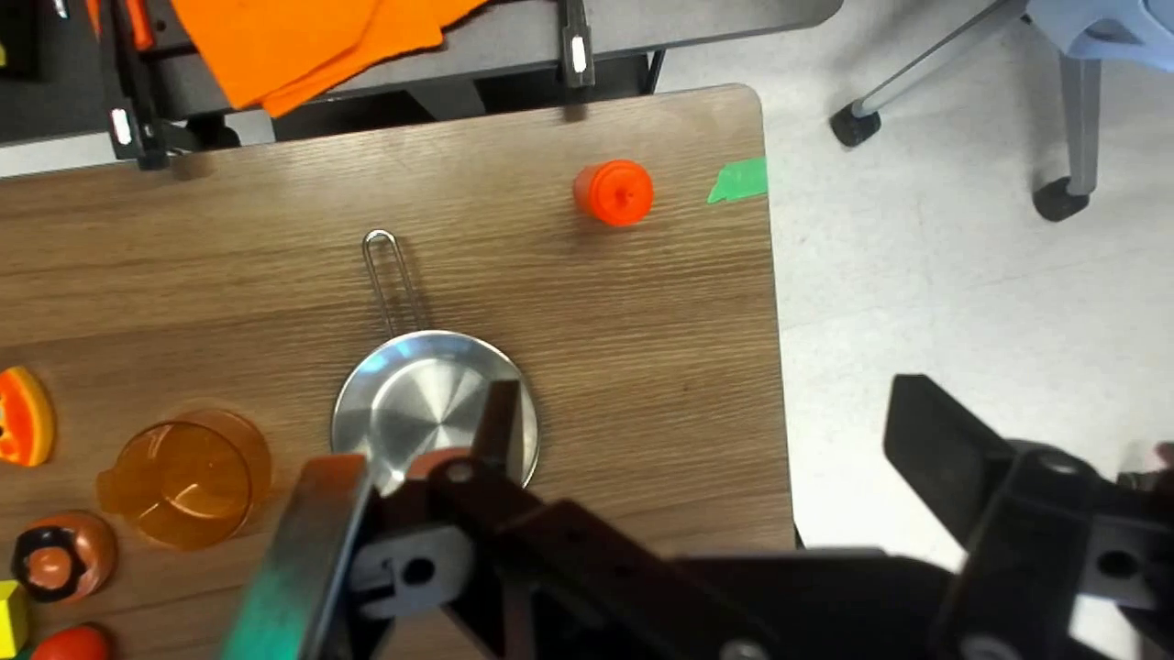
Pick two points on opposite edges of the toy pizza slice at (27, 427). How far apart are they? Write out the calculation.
Physical span ~ 6.2 cm
Edges: (27, 370), (27, 466)
Apparent span = 466 - 370 = 96 px
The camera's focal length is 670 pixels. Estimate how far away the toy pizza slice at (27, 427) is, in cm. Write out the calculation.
Depth = focal length * physical span / apparent span = 670 * 6.2 / 96 = 43.3 cm
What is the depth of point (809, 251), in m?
1.180
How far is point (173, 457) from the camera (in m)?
0.447
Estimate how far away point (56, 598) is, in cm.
44.0
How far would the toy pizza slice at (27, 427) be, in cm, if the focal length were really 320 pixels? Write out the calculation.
Depth = focal length * physical span / apparent span = 320 * 6.2 / 96 = 20.7 cm
